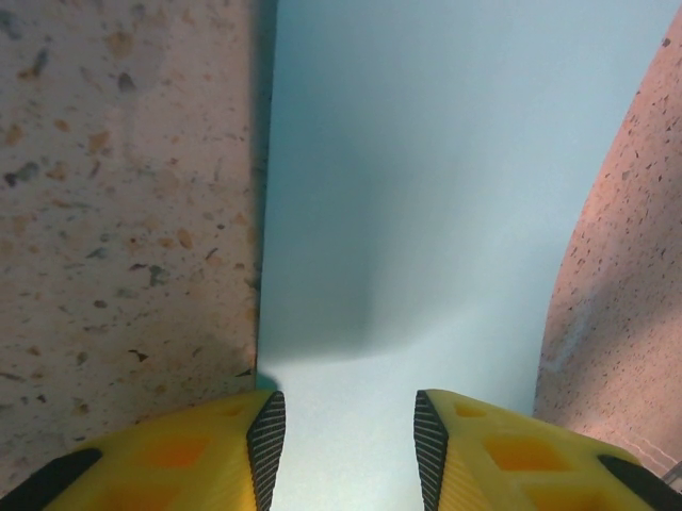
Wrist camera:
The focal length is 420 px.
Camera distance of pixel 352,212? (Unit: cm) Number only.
8.3
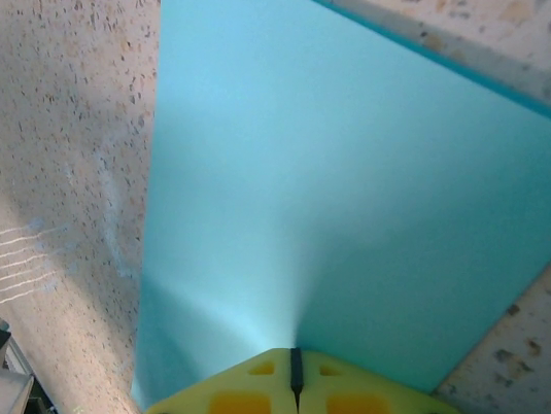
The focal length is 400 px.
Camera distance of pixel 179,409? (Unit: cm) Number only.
6.3
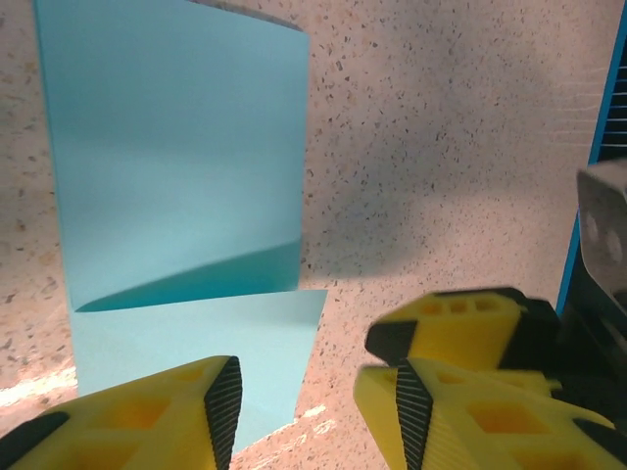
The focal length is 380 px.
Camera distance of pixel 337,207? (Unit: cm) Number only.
19.6
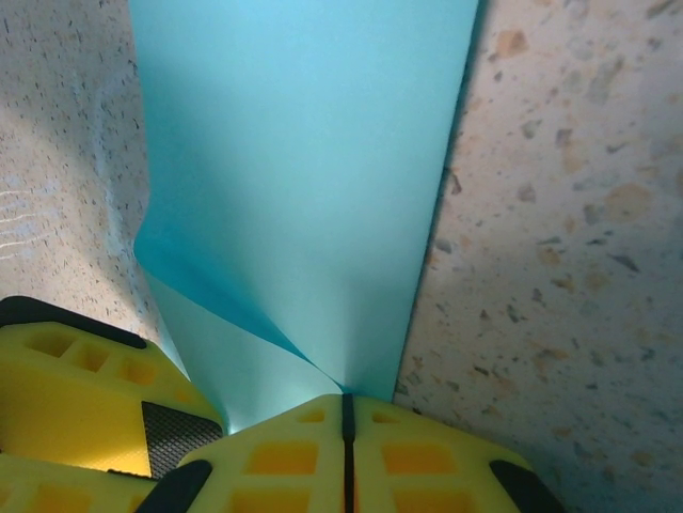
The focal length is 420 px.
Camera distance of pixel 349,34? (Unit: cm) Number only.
6.8
